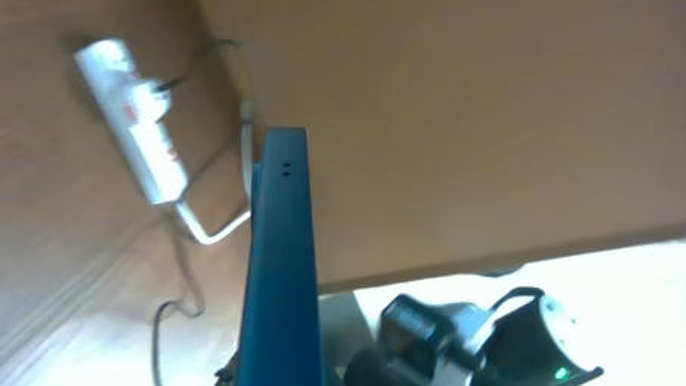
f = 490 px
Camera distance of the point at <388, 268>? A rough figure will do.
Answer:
107 centimetres
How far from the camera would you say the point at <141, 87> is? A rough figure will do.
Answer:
55 centimetres
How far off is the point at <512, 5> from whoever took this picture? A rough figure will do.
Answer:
82 centimetres
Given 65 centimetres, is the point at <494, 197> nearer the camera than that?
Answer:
nope
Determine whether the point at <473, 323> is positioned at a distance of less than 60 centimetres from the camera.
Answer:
yep
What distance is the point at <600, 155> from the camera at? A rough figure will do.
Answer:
90 centimetres
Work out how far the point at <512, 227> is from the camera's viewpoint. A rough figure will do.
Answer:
98 centimetres
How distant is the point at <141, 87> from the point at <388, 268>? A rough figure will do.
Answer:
68 centimetres
